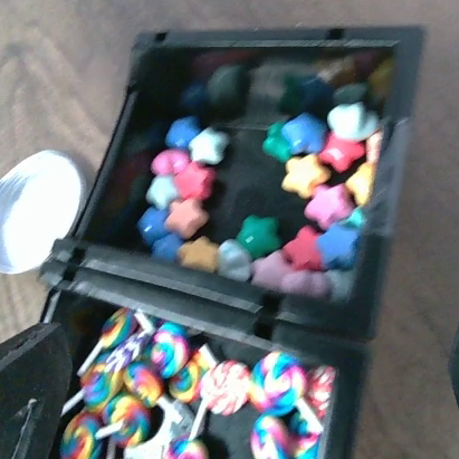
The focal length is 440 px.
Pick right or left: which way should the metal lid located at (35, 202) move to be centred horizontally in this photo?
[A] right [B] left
[A]
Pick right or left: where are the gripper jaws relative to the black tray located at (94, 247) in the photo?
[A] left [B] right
[B]
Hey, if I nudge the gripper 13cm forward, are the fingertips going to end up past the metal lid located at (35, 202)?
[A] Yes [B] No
[B]
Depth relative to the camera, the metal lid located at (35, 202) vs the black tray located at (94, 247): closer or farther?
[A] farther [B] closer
[A]
